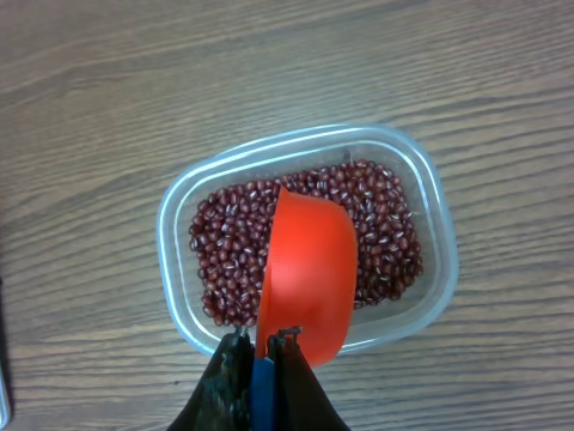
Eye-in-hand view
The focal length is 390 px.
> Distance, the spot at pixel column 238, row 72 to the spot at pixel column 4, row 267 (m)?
Around 0.253m, point to point.
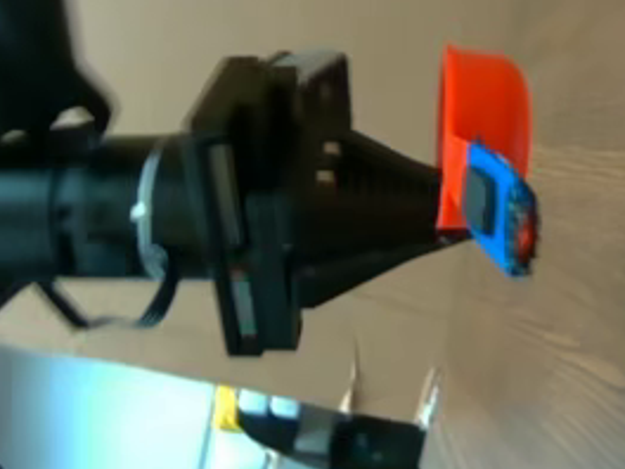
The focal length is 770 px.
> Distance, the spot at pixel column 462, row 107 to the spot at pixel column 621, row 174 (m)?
Around 0.411m, point to point.
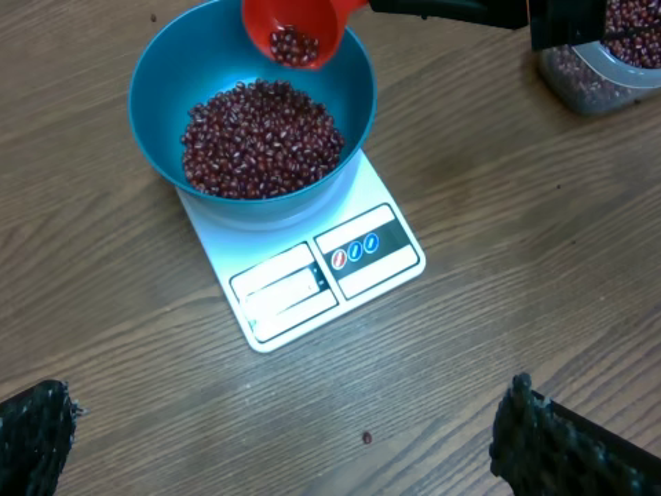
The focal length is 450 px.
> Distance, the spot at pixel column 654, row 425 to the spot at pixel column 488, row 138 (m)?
Around 0.257m, point to point.
